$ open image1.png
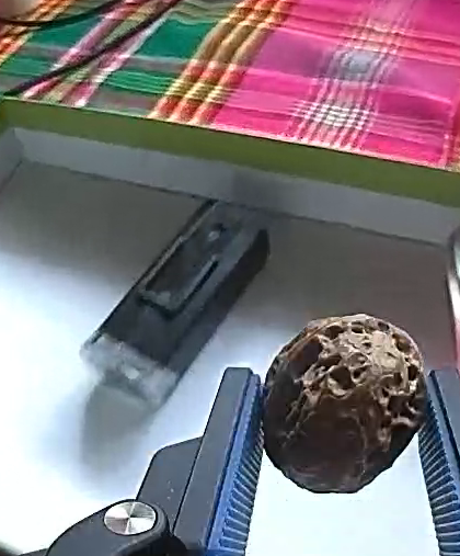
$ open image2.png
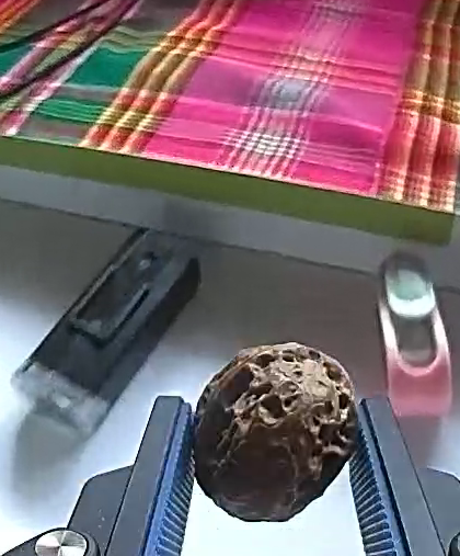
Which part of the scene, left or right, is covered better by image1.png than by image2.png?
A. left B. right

A

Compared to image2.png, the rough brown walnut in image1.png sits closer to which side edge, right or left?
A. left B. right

B

